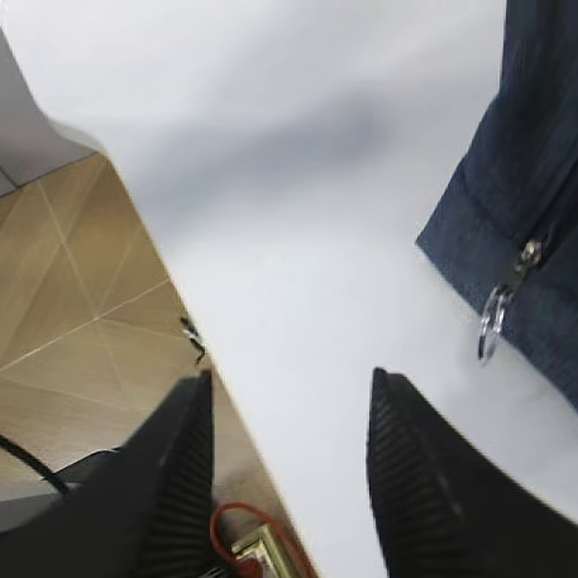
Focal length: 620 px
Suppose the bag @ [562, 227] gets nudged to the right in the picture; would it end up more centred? no
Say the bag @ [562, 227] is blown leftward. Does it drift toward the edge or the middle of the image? the middle
